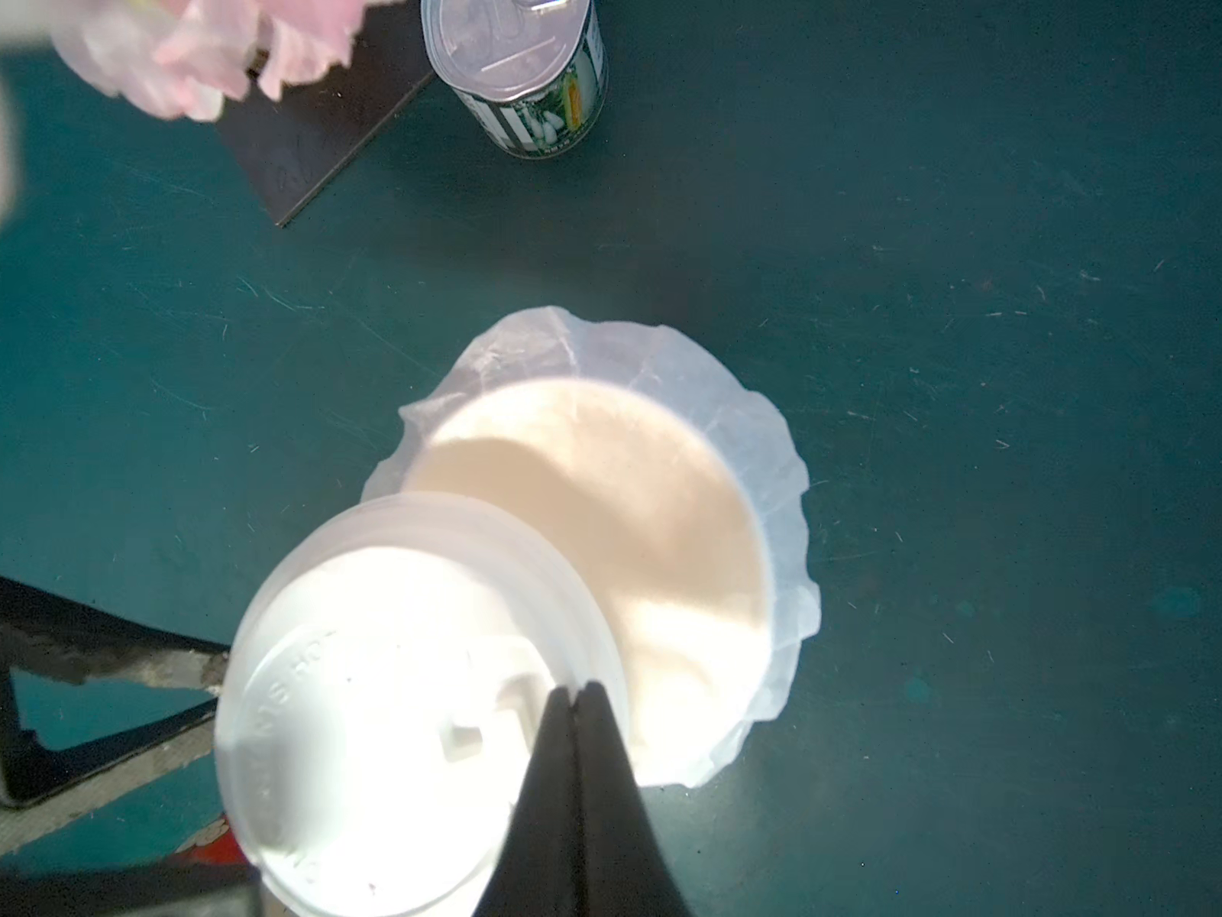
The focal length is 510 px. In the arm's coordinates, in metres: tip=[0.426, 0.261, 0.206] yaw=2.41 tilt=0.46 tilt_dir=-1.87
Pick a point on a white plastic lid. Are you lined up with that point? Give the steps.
White plastic lid: pixel (399, 775)
Going straight down, the gripper lands at: (638, 521)
Gap right in the image ≈ -0.026 m
Gap up in the image ≈ -0.001 m
Image right, in the arm's axes = (cos(yaw), sin(yaw)) = (cos(2.41), sin(2.41)) = (-0.744, 0.668)
Image up, in the arm's axes = (-sin(yaw), cos(yaw)) = (-0.668, -0.744)
Move = gap right * image right + gap up * image up = -0.026 * (-0.744, 0.668) + (-0.001) * (-0.668, -0.744) = (0.020, -0.017) m
Target = tip + move = (0.426, 0.261) + (0.020, -0.017) = (0.446, 0.244) m
Distance to move = sqrt(0.020^2 + (-0.017)^2) = 0.026 m
Lined up (within 0.02 m)? 0.026 >= 0.02, so no
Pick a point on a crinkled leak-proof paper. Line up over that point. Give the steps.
Crinkled leak-proof paper: pixel (542, 345)
Going straight down, the gripper lands at: (638, 521)
Gap right in the image ≈ -0.010 m
Gap up in the image ≈ 0.069 m
Image right, in the arm's axes = (cos(yaw), sin(yaw)) = (cos(2.41), sin(2.41)) = (-0.744, 0.668)
Image up, in the arm's axes = (-sin(yaw), cos(yaw)) = (-0.668, -0.744)
Move = gap right * image right + gap up * image up = -0.010 * (-0.744, 0.668) + 0.069 * (-0.668, -0.744) = (-0.039, -0.058) m
Target = tip + move = (0.426, 0.261) + (-0.039, -0.058) = (0.387, 0.203) m
Distance to move = sqrt((-0.039)^2 + (-0.058)^2) = 0.070 m
Lined up to begin with (within 0.02 m)? 0.070 >= 0.02, so no
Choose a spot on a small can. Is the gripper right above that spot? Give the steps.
Small can: pixel (516, 55)
Going straight down, the gripper lands at: (638, 521)
Gap right in the image ≈ -0.050 m
Gap up in the image ≈ 0.201 m
Image right, in the arm's axes = (cos(yaw), sin(yaw)) = (cos(2.41), sin(2.41)) = (-0.744, 0.668)
Image up, in the arm's axes = (-sin(yaw), cos(yaw)) = (-0.668, -0.744)
Move = gap right * image right + gap up * image up = -0.050 * (-0.744, 0.668) + 0.201 * (-0.668, -0.744) = (-0.097, -0.183) m
Target = tip + move = (0.426, 0.261) + (-0.097, -0.183) = (0.329, 0.078) m
Distance to move = sqrt((-0.097)^2 + (-0.183)^2) = 0.207 m
Lined up (within 0.02 m)? 0.207 >= 0.02, so no
